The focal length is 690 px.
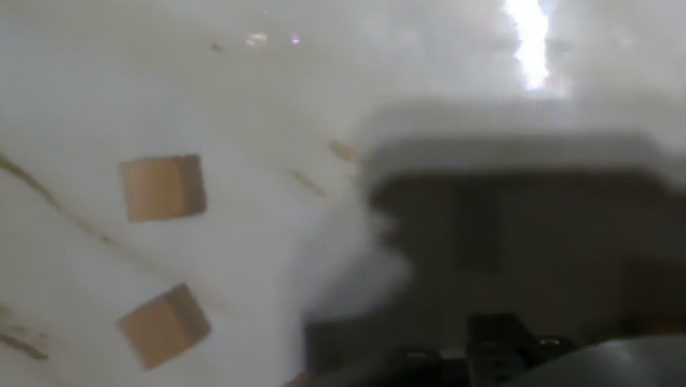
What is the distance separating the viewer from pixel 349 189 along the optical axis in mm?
237

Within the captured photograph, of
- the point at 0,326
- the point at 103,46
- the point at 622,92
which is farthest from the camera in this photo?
the point at 0,326

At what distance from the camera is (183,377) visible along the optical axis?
0.843 feet

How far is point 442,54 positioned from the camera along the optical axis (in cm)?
22.6

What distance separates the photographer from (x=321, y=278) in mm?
243

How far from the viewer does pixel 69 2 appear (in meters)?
0.24

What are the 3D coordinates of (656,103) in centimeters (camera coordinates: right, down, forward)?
(10.0, -2.9, 21.8)

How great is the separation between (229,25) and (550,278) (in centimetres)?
13.8

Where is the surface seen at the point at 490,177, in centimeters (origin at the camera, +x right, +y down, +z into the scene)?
(4.9, -0.5, 22.9)

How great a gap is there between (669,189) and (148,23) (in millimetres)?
183

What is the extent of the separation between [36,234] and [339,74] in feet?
0.41

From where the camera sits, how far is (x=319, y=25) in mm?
231

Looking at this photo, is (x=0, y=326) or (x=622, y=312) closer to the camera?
(x=622, y=312)

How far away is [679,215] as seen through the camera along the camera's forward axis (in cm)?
22.1

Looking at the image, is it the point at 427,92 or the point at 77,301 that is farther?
the point at 77,301

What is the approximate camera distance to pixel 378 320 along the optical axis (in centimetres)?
24.2

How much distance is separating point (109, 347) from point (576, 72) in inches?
7.49

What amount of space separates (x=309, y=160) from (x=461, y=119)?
2.11 inches

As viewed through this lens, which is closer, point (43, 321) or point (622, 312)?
point (622, 312)

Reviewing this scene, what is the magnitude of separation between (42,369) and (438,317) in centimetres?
14.8

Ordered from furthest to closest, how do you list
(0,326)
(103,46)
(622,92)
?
1. (0,326)
2. (103,46)
3. (622,92)

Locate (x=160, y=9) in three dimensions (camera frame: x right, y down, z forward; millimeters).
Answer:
(-62, -63, 239)

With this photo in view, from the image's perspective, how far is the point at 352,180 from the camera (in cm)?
23.7
